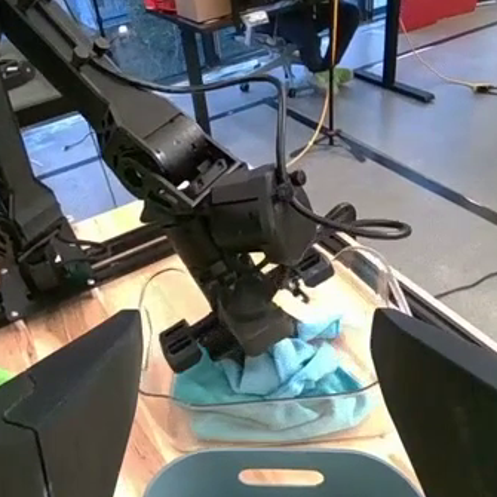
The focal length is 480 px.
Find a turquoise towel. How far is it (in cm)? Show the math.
Location: (293, 374)
Edges: (192, 418), (343, 370)
Apparent span = sqrt((343 - 192)^2 + (418 - 370)^2) = 158 px
True span ≈ 15.9 cm
Depth = focal length * true span / apparent span = 480 * 15.9 / 158 = 48.3 cm
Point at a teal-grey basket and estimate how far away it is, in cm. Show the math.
Location: (198, 485)
Edges: (152, 481), (408, 481)
Apparent span = 408 - 152 = 256 px
True span ≈ 17.4 cm
Depth = focal length * true span / apparent span = 480 * 17.4 / 256 = 32.6 cm
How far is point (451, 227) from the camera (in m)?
2.044
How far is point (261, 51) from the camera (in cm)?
373.8
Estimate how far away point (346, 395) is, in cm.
44.2
